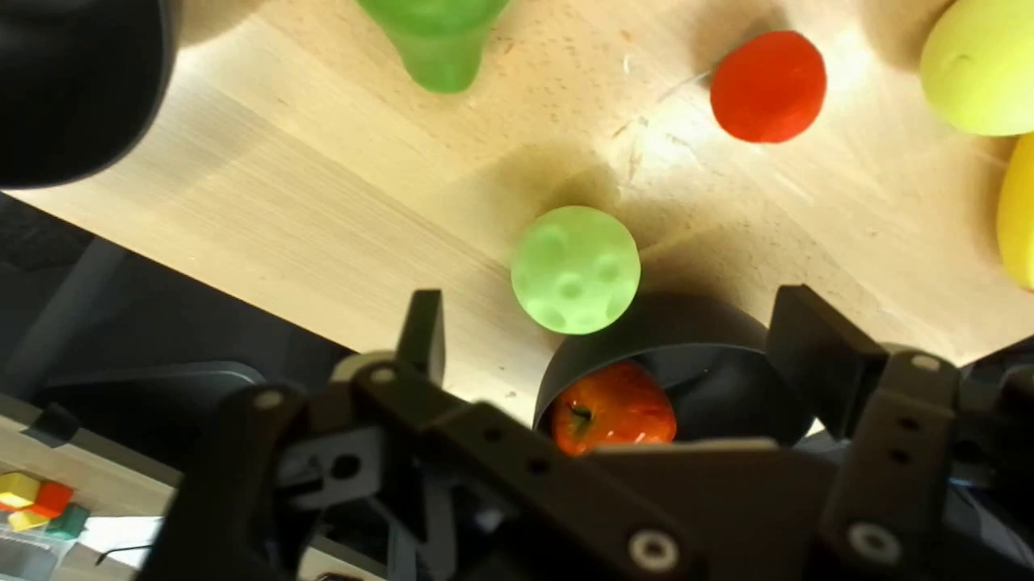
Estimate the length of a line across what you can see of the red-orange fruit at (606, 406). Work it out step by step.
Actual size ≈ 7.4 cm
Endpoints: (551, 414), (668, 399)
Size in the image = sqrt((668 - 551)^2 + (414 - 399)^2) = 118 px
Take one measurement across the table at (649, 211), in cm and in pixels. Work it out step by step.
Actual size ≈ 50.8 cm
Endpoints: (46, 211), (992, 211)
Size in the image = 992 - 46 = 946 px
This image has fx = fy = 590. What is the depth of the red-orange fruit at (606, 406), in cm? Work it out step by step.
Distance from the camera = focal length * actual size / size in the image = 590 * 7.4 / 118 = 37.0 cm
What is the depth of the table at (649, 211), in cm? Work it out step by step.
Distance from the camera = focal length * actual size / size in the image = 590 * 50.8 / 946 = 31.7 cm
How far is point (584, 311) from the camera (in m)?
0.285
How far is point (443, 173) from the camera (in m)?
0.300
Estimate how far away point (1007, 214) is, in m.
0.307
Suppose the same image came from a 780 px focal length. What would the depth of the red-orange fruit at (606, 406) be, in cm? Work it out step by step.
Distance from the camera = focal length * actual size / size in the image = 780 * 7.4 / 118 = 48.9 cm
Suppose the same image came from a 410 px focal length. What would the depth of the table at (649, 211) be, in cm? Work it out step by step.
Distance from the camera = focal length * actual size / size in the image = 410 * 50.8 / 946 = 22.0 cm
